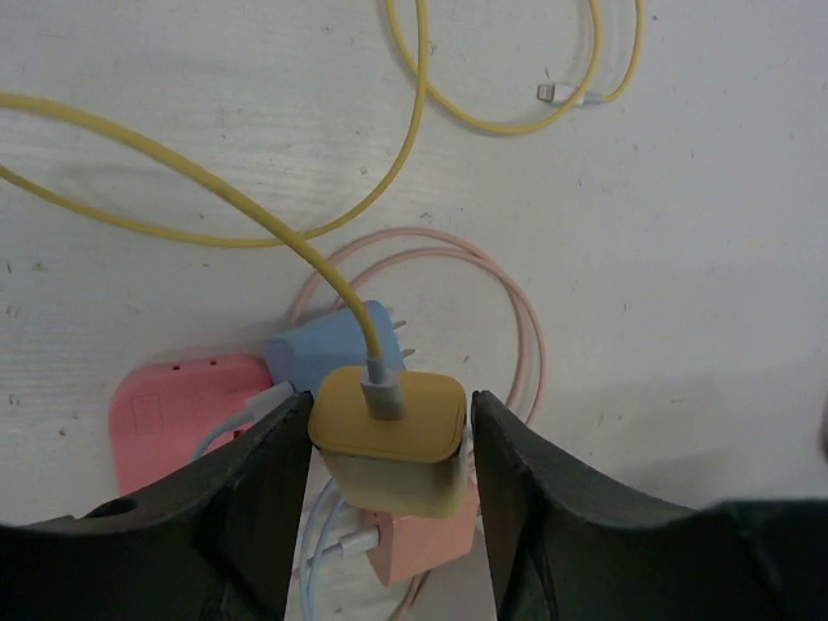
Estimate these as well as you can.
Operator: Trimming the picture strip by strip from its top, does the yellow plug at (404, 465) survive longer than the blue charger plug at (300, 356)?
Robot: yes
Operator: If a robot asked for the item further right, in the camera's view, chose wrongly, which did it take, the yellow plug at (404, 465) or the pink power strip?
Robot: the pink power strip
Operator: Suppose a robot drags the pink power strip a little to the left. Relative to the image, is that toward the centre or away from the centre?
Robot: away from the centre
